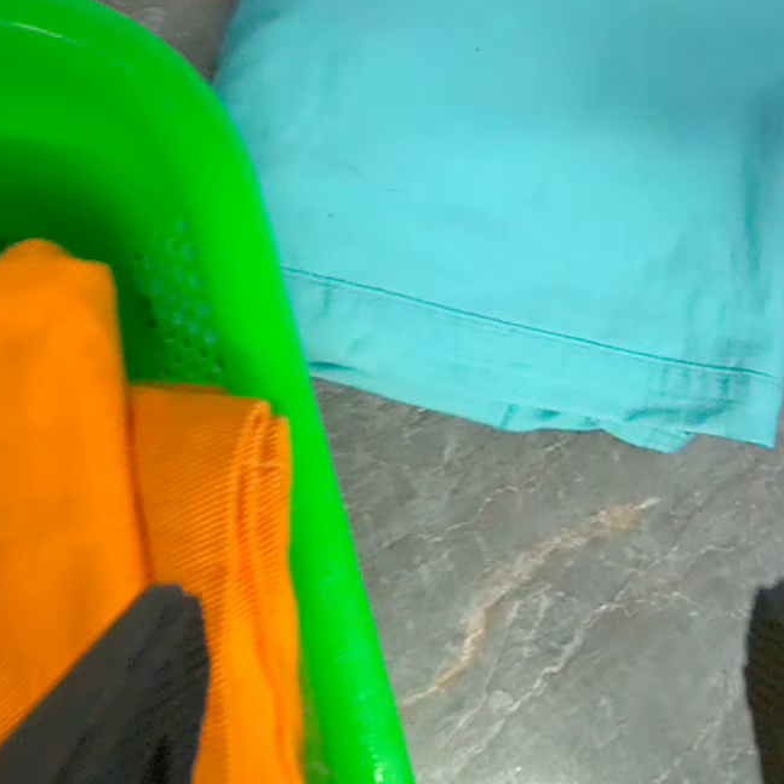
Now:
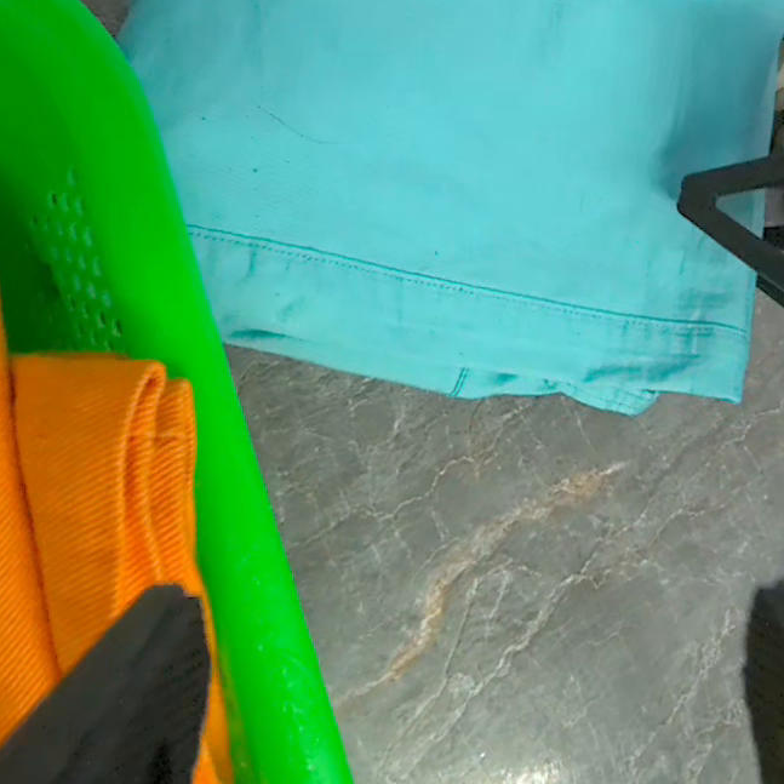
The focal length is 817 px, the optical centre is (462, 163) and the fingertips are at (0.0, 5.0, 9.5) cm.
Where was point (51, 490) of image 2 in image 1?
[167, 510]
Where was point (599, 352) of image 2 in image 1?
[640, 393]
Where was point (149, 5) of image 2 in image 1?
[240, 59]
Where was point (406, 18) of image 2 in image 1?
[469, 74]
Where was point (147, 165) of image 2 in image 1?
[252, 220]
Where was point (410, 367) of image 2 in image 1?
[464, 401]
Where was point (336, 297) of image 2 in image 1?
[400, 334]
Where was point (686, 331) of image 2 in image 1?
[723, 377]
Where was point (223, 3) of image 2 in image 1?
[306, 57]
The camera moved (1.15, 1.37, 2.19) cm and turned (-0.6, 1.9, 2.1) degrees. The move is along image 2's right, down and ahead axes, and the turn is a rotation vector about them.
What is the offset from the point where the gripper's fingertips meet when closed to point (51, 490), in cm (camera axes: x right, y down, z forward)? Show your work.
In image 1: (167, 510)
Lens distortion: small
With the camera's turn undone = (167, 510) rotated by (0.6, -1.9, -2.1) degrees = (150, 515)
Disparity in x = 150 - 51 = 99 px
Pixels from centre = 150 - 462 = -312 px
Depth = (focal length * move right - pixels from centre * move ahead) / disparity = (817 * 1.15 - (-312) * 2.19) / 99 = (939.55 - (-683.28)) / 99 = 1622.83 / 99 = 16.4 cm
Right of the camera ≈ -8.3 cm
Down from the camera ≈ 6.1 cm
From the fingertips = (right, down, depth) - fingertips = (-8.3, 6.1, 16.4) - (0.0, 5.0, 9.5) = (-8.3, 1.1, 6.9) cm
If I closed now, would that point be between the fingertips? no
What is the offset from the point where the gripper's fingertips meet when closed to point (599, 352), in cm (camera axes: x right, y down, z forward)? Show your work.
In image 1: (640, 393)
Lens distortion: small, but non-square pixels can throw off triangulation
Depth by eye ≈ 32.0 cm
Right of the camera ≈ 5.4 cm
Down from the camera ≈ 6.9 cm
From the fingertips = (right, down, depth) - fingertips = (5.4, 6.9, 32.0) - (0.0, 5.0, 9.5) = (5.4, 1.9, 22.5) cm
If I closed now, would that point be between the fingertips? no
